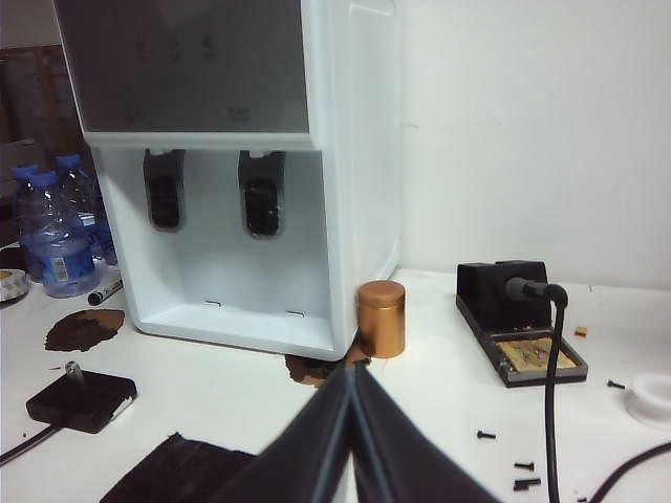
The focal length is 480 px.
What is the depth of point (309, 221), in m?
0.45
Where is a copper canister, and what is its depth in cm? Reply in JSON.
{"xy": [380, 318], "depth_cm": 45.2}
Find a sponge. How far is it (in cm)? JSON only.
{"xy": [539, 354], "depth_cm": 44.0}
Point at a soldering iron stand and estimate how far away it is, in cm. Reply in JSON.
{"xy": [518, 326], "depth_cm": 47.8}
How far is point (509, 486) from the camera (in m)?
0.33
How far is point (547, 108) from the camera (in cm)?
54.5
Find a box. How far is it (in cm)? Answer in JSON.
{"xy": [83, 399], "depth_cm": 39.6}
